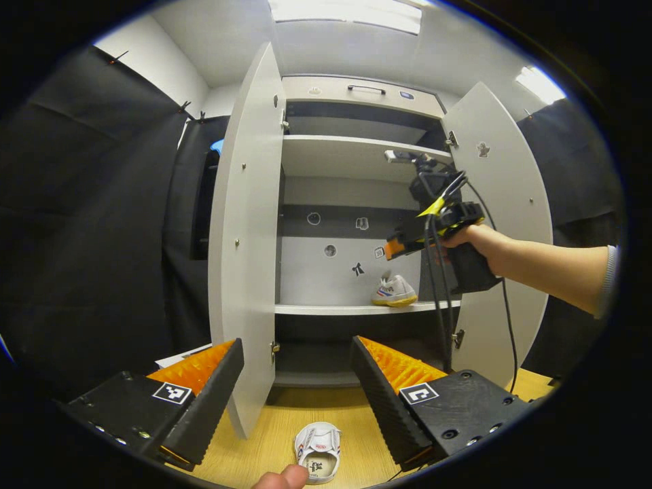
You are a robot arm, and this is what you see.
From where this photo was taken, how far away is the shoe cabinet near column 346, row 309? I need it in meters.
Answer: about 0.405 m
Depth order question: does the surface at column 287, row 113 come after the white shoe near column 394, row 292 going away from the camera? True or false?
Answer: true
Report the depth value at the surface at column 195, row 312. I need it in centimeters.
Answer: about 74.9 cm
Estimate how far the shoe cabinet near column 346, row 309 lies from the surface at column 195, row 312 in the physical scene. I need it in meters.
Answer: about 0.699 m
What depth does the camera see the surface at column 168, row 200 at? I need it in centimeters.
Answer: about 73.5 cm
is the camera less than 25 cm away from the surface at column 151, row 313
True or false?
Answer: false
